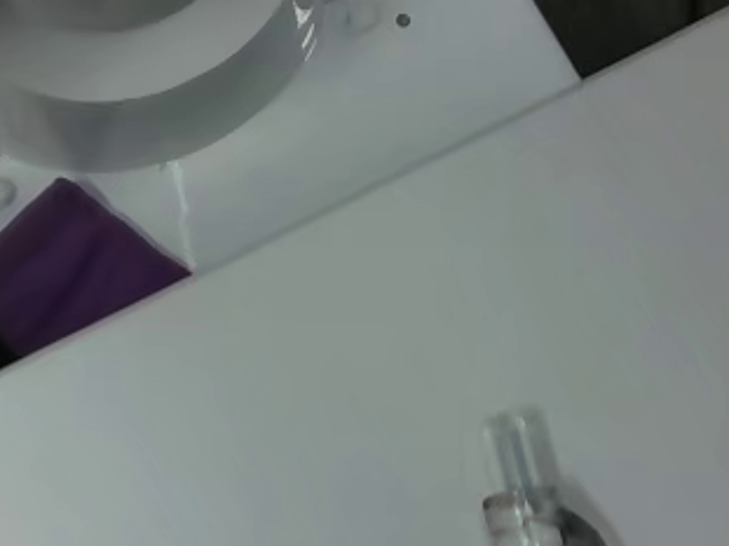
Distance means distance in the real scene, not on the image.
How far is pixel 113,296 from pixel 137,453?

Somewhere around 20.3 in.

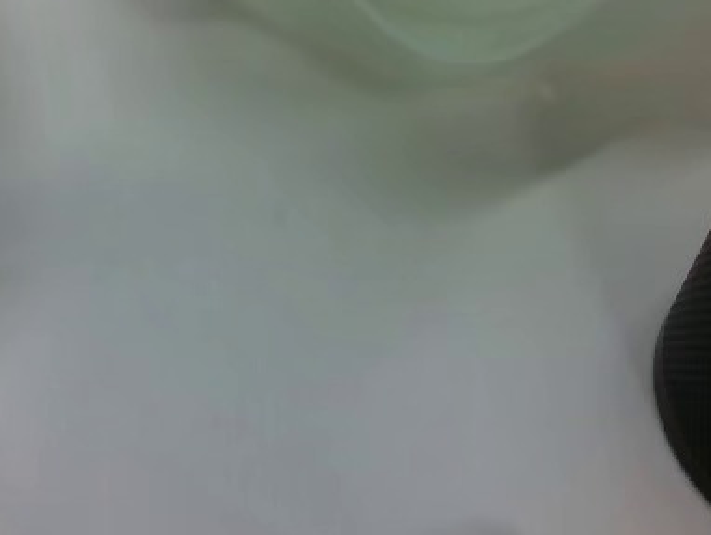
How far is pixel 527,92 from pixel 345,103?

Somewhere around 1.9 in.

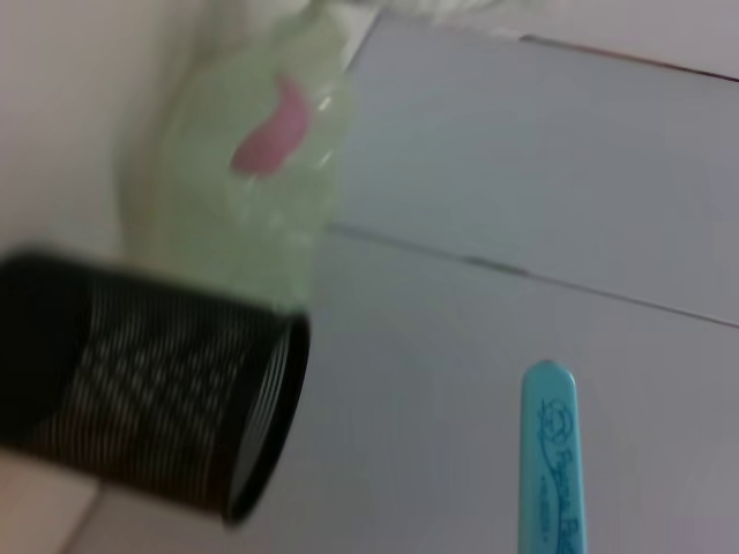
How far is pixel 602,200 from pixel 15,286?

Somewhere around 19.3 in.

